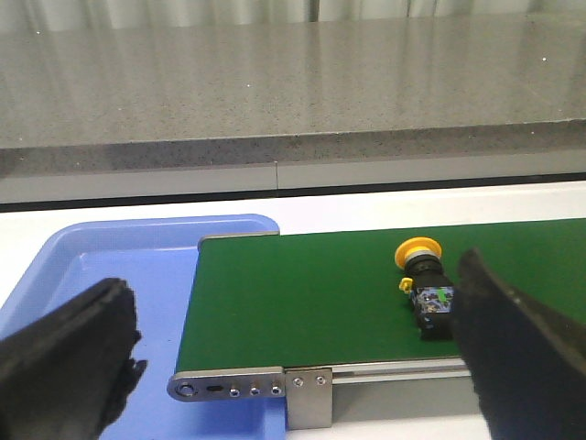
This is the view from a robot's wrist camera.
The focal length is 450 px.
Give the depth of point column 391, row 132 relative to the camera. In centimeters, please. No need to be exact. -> 58 cm or so.
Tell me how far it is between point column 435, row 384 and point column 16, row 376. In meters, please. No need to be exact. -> 0.37 m
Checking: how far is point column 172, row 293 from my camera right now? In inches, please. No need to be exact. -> Maybe 19 in.
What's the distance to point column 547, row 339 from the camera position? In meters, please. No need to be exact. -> Depth: 0.07 m.
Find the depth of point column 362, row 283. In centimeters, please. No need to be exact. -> The camera is 38 cm from point column 362, row 283.
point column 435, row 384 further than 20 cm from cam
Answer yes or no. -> Yes.
